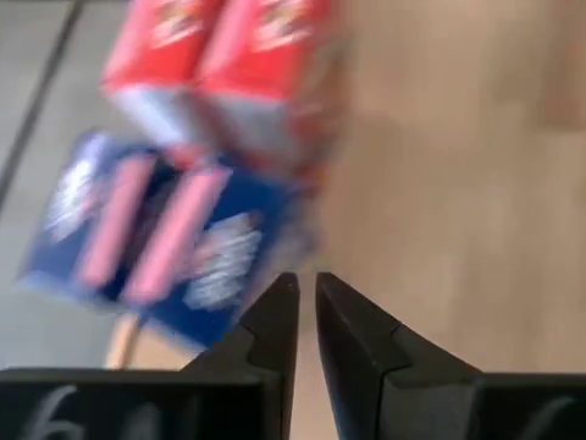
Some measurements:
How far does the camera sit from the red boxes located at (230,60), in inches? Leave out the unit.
6.5
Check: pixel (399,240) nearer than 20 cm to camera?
No.
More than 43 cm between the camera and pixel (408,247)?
No.
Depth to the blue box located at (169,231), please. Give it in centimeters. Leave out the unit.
14.8
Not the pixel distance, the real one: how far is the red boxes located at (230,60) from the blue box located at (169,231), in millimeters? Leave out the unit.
76
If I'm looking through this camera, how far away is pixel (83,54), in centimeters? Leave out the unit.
161.4
